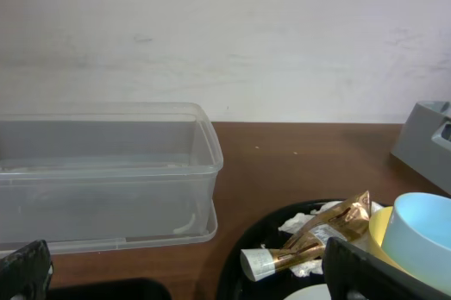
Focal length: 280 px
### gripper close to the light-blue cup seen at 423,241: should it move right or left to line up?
right

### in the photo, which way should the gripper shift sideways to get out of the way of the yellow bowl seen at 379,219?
left

